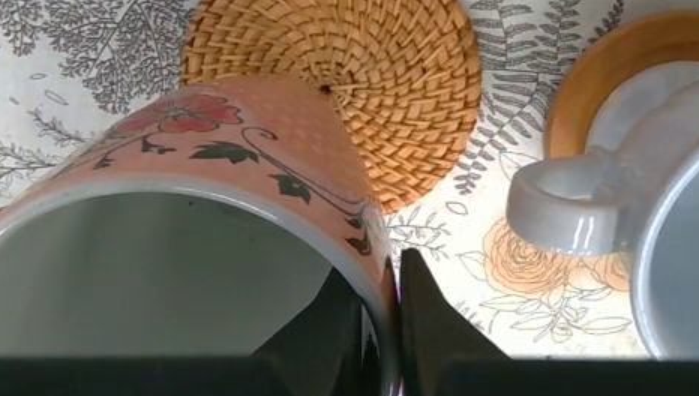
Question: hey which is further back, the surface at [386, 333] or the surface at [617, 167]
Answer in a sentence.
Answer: The surface at [617, 167] is further away.

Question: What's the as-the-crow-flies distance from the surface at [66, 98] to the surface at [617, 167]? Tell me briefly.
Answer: 19.7 cm or so.

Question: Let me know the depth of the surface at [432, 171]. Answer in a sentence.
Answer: The surface at [432, 171] sits about 24.1 cm away.

